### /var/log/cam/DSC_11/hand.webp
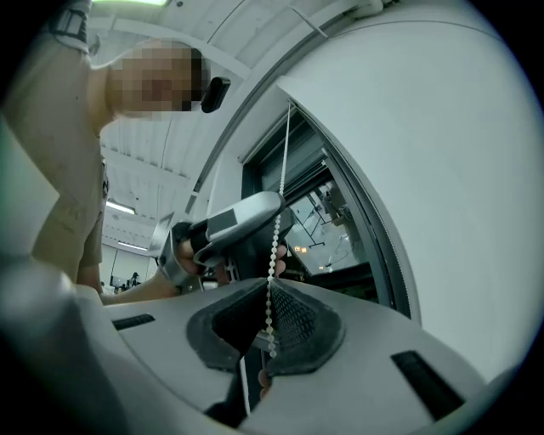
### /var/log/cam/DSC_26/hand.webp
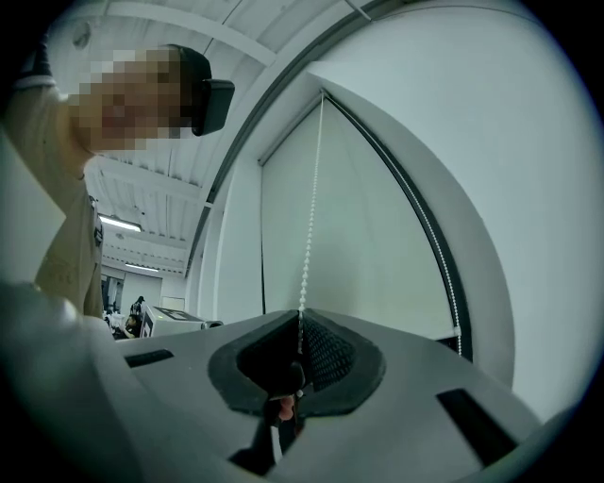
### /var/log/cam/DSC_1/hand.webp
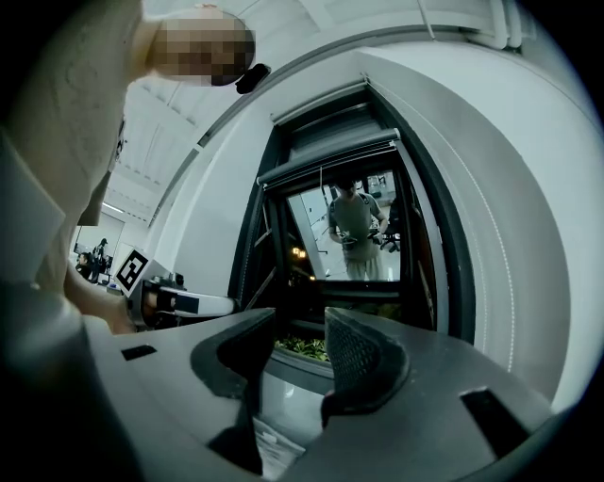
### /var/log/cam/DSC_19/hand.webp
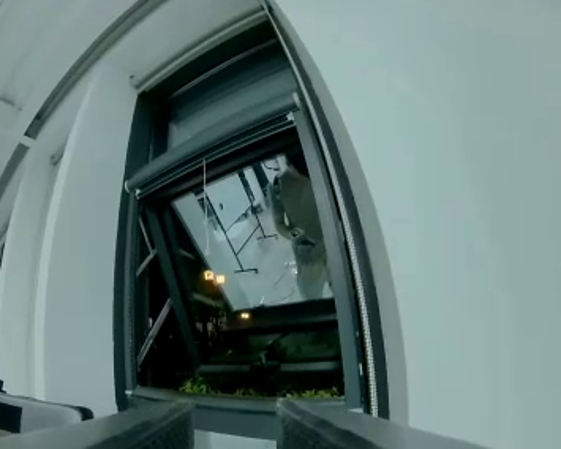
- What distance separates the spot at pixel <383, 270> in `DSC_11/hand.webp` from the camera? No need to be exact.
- 286 millimeters
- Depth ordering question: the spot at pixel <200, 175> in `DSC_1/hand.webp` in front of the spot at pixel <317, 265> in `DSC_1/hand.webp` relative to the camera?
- no
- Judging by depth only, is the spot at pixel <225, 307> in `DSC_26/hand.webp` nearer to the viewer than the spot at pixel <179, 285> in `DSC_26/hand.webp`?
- yes
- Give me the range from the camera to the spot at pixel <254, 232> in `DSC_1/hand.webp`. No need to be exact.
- 710 millimeters
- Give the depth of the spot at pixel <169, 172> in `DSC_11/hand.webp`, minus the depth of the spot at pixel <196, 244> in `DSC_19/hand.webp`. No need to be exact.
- 507 millimeters
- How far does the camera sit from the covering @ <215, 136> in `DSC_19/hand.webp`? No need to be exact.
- 788 millimeters
